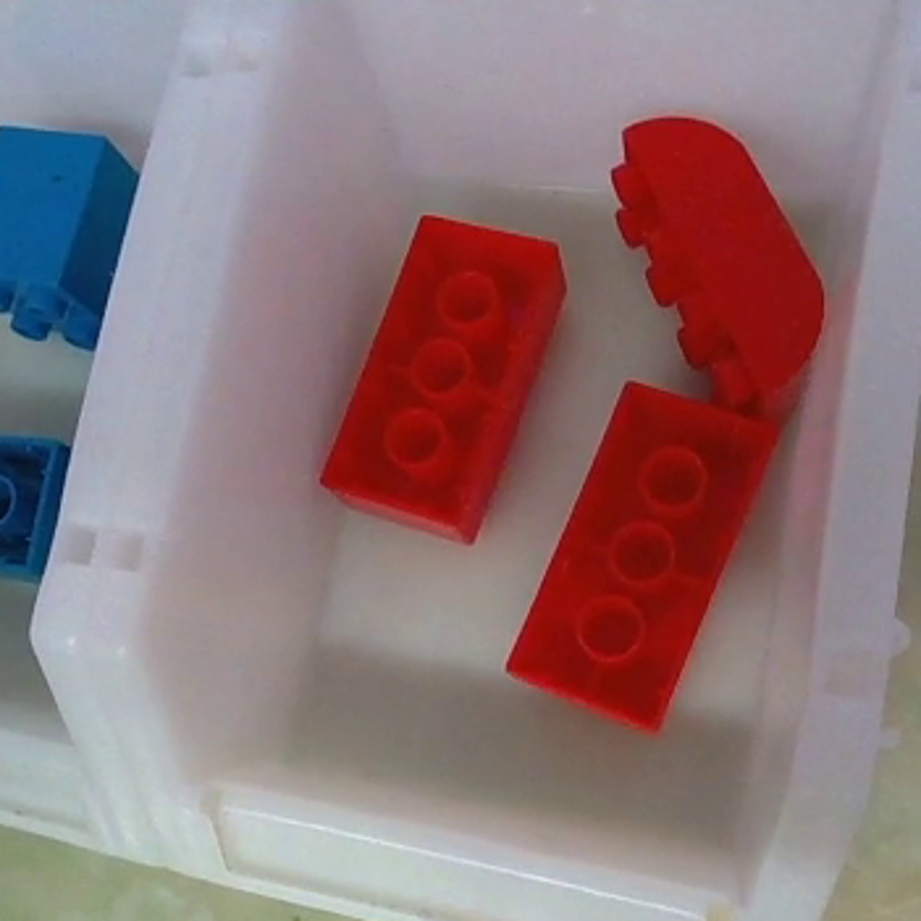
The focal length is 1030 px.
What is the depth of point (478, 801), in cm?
22.2
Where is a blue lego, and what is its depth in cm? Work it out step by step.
Position in the image: (40, 240)
Endpoints: (15, 331), (68, 131)
Size in the image = √((68 − 15)² + (331 − 131)²) = 207 px
Physical size ≈ 5.0 cm
Distance = focal length × physical size / size in the image = 1030 × 5.0 / 207 = 24.9 cm
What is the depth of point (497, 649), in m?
0.227
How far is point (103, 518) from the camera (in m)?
0.169
